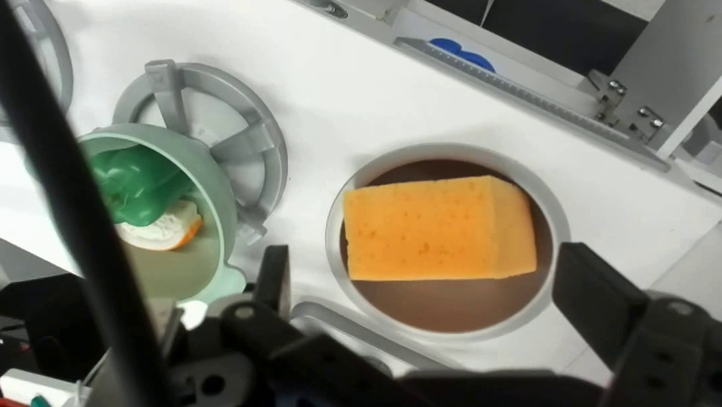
The sink @ (444,309) is at a depth of 37.7 centimetres.
The spot at pixel (144,265) and the spot at pixel (693,21) differ in depth, and the closer of them is the spot at pixel (144,265).
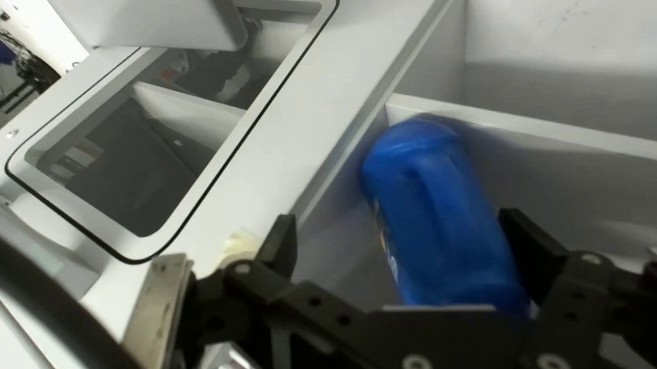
The blue bottle @ (441,204) is at a depth of 15.1 centimetres.
The spot at pixel (355,126) and the spot at pixel (605,113) differ in depth, and the closer of them is the spot at pixel (355,126).
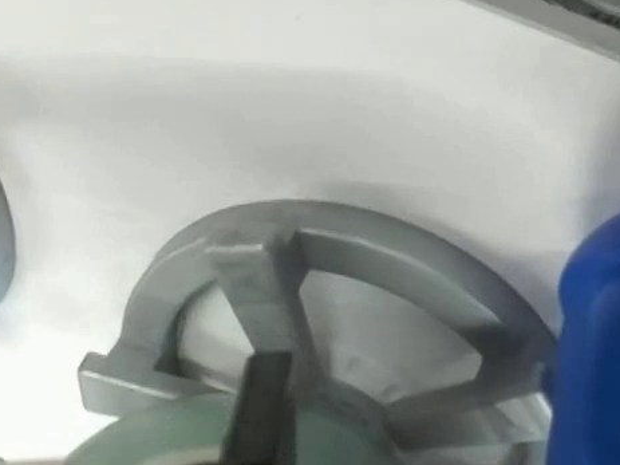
The spot at pixel (93,176) is at a depth of 26.6 centimetres.
